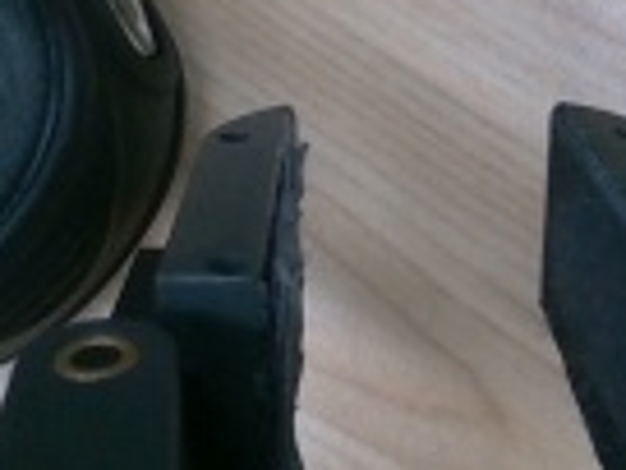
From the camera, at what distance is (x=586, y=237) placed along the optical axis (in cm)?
9.3

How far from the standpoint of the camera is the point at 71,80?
128 mm

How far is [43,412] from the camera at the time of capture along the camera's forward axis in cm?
6.6

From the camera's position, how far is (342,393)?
15.6cm

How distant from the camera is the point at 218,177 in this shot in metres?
0.09

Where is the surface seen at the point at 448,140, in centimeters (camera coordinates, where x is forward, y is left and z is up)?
(15.4, -2.1, 1.5)

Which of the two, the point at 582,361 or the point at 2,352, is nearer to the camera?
the point at 582,361

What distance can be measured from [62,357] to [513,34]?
10.2cm

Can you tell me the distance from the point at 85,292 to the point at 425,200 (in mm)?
52

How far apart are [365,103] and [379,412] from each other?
0.05m

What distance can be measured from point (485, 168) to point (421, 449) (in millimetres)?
43

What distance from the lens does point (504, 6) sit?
0.502 feet

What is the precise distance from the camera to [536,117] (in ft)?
0.50

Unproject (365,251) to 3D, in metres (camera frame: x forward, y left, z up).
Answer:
(0.155, -0.008, -0.002)

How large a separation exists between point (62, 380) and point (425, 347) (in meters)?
0.09

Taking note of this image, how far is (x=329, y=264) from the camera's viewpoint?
6.14 inches

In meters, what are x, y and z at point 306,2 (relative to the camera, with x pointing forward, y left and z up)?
(0.156, 0.001, 0.037)

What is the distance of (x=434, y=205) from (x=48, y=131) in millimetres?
60

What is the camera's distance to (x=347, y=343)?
15.6 cm

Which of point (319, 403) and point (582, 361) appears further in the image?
point (319, 403)
